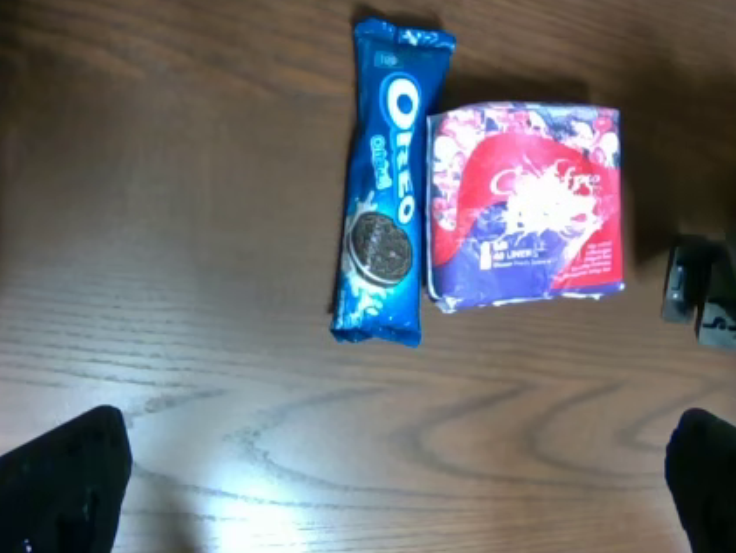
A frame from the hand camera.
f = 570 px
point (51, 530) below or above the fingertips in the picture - below
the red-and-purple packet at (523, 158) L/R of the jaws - right
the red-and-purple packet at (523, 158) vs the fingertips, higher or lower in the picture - higher
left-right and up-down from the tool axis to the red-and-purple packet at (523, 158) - right by 77 mm / down by 32 mm
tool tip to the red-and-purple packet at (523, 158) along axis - 254 mm
